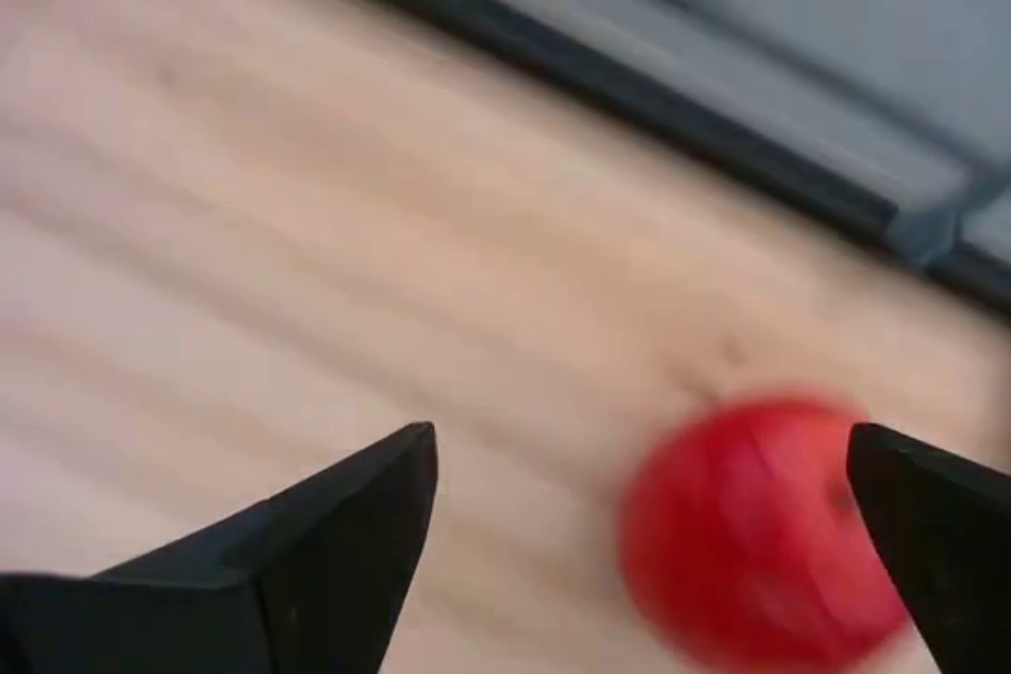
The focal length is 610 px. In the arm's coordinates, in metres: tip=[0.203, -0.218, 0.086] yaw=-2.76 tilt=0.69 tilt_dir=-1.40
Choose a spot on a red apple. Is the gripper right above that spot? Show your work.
Red apple: pixel (761, 534)
Where the gripper would land: (579, 486)
Error right in the image: about 0.037 m
Error up in the image: about -0.016 m
Image right, in the arm's axes = (cos(yaw), sin(yaw)) = (cos(-2.76), sin(-2.76)) = (-0.928, -0.372)
Image up, in the arm's axes = (-sin(yaw), cos(yaw)) = (0.372, -0.928)
Move = error right * image right + error up * image up = 0.037 * (-0.928, -0.372) + (-0.016) * (0.372, -0.928) = (-0.040, 0.001) m
Goal = tip + move = (0.203, -0.218) + (-0.040, 0.001) = (0.163, -0.217) m
Distance to move = sqrt((-0.040)^2 + 0.001^2) = 0.040 m
Lined up (within 0.02 m)? 0.040 >= 0.02, so no
